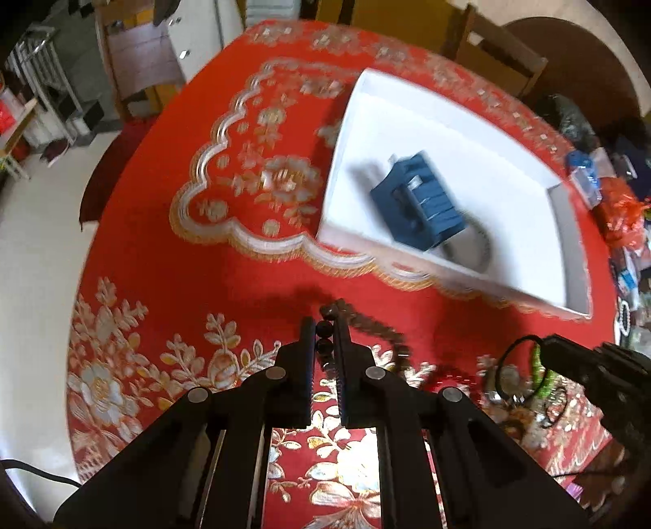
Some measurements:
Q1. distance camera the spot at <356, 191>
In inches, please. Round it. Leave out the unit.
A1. 7

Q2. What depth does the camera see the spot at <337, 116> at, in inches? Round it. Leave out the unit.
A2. 9

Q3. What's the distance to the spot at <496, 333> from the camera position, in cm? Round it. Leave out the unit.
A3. 17

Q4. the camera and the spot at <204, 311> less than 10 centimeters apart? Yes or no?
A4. No.

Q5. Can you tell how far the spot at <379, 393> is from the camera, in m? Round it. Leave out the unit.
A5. 0.07

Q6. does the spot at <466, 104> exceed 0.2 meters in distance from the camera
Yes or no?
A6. Yes.

